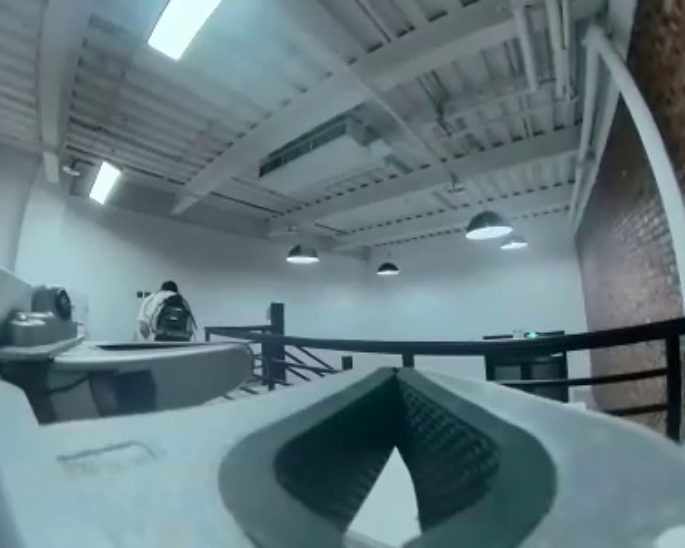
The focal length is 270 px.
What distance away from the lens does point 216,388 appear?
14.5 cm

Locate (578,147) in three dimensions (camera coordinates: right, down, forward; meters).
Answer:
(2.517, -1.333, 2.089)

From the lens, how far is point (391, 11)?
130.0cm

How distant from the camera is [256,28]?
1471 millimetres

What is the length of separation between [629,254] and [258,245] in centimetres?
572.6

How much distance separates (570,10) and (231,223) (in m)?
5.49

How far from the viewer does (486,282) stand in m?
5.81

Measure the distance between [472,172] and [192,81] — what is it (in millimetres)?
3081

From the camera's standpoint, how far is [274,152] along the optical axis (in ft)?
9.76

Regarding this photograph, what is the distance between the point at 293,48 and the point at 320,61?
9.23 inches

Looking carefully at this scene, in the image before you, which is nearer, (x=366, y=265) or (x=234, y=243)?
(x=234, y=243)

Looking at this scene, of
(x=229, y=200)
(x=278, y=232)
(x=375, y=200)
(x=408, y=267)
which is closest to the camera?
(x=375, y=200)

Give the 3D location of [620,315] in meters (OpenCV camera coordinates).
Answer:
(2.900, 0.569, 2.056)

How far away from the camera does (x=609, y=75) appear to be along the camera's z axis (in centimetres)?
97.3

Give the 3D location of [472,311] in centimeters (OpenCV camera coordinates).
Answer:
(298.9, 94.9, 601.0)

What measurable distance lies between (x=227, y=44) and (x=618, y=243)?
3.80 metres

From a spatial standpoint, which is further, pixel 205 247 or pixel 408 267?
pixel 408 267

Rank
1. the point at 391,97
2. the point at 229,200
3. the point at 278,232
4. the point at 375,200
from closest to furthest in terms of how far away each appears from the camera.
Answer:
the point at 391,97 → the point at 375,200 → the point at 229,200 → the point at 278,232

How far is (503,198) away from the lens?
432.1 centimetres

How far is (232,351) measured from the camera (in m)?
0.16

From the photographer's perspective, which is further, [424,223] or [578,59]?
[424,223]

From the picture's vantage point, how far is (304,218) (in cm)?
481.2

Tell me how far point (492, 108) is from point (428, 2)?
4.215ft
